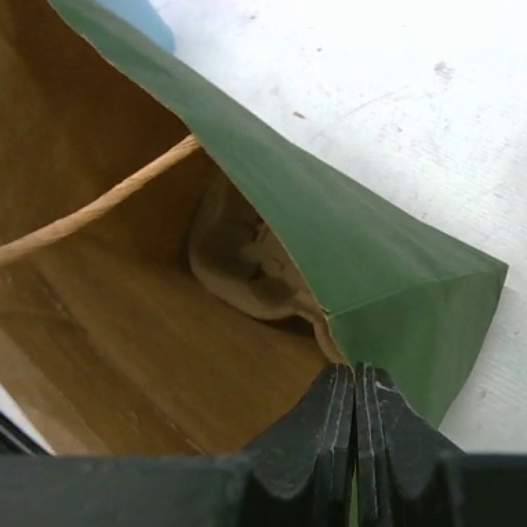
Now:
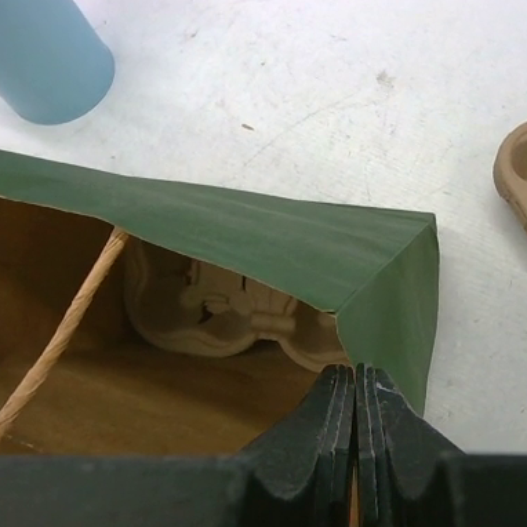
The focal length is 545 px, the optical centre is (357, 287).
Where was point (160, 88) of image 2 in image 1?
[217, 72]
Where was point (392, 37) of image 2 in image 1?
[454, 25]
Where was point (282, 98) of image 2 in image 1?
[335, 86]
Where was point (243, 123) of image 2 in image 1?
[295, 111]
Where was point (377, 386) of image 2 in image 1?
on the gripper
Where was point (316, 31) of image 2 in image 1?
[376, 16]
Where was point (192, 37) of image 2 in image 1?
[251, 20]
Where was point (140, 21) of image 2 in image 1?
[201, 2]
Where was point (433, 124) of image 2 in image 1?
[490, 121]
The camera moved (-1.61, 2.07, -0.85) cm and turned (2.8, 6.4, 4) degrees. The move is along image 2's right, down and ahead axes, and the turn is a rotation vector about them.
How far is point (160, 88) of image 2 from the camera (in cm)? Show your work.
Same point in image 1: (217, 72)
Lens distortion: small
With the camera's turn undone = (217, 72) rotated by (-2.8, -6.4, -4) degrees = (139, 107)
Parallax in x = 139 - 160 = -21 px
Pixels from centre = 139 - 357 = -218 px
Depth = (focal length * move right - pixels from centre * move ahead) / parallax = (545 * (-1.61) - (-218) * (-0.85)) / (-21) = (-877.45 - 185.3) / (-21) = -1062.75 / (-21) = 50.6 cm
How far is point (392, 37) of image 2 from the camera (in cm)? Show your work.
Same point in image 1: (454, 25)
Lens distortion: small
With the camera's turn undone = (454, 25) rotated by (-2.8, -6.4, -4) degrees = (374, 56)
Parallax in y = 56 - 37 = 19 px
Pixels from centre = 56 - 287 = -231 px
Depth = (focal length * move down - pixels from centre * move ahead) / parallax = (545 * 2.07 - (-231) * (-0.85)) / 19 = (1128.15 - 196.35) / 19 = 931.8 / 19 = 49.0 cm
